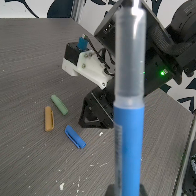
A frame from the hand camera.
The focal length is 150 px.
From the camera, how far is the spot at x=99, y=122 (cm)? 28.0cm.
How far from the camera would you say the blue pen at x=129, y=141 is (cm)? 5.8cm.
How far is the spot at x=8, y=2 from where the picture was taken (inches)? 24.0in.
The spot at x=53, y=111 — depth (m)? 0.383m.
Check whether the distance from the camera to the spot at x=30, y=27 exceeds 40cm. Yes.
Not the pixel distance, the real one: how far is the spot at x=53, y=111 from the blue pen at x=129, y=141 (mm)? 344mm.
